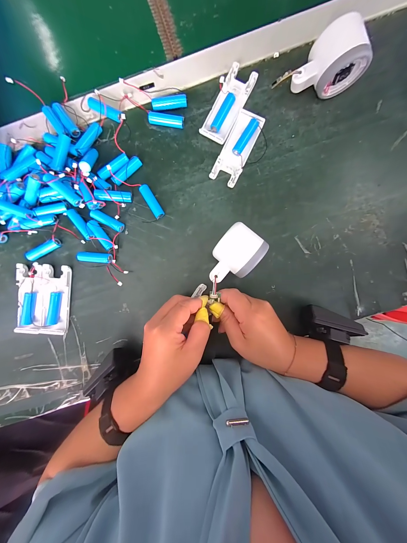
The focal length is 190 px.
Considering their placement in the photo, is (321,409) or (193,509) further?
(321,409)

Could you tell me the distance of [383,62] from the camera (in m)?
0.27

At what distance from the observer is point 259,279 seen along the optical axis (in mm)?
289

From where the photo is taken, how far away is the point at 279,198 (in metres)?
0.28

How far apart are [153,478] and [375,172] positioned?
460 millimetres

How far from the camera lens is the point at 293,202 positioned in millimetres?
284

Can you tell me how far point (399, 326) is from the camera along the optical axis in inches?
39.00

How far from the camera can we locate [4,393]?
30.3 cm

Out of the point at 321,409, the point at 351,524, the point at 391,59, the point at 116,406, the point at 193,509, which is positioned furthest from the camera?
the point at 391,59

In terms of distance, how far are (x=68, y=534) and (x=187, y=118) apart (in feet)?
1.62

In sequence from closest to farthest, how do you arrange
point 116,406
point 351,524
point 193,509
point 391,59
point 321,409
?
point 351,524 < point 193,509 < point 321,409 < point 116,406 < point 391,59

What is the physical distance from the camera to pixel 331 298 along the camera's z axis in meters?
0.28

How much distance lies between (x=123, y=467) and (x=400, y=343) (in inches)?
51.43

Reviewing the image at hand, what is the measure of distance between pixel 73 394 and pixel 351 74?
615 millimetres

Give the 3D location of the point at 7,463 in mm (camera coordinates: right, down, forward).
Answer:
(-408, 399, 394)

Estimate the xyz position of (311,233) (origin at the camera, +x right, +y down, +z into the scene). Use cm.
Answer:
(16.2, -5.7, 28.4)

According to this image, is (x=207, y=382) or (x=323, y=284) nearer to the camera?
(x=207, y=382)

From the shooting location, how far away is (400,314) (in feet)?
2.65

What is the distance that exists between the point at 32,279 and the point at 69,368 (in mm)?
150

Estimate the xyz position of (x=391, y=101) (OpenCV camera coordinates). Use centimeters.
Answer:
(27.2, -24.5, 27.3)

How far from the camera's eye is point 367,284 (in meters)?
0.28

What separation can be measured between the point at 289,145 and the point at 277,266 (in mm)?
181

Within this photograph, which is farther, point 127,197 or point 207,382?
point 127,197
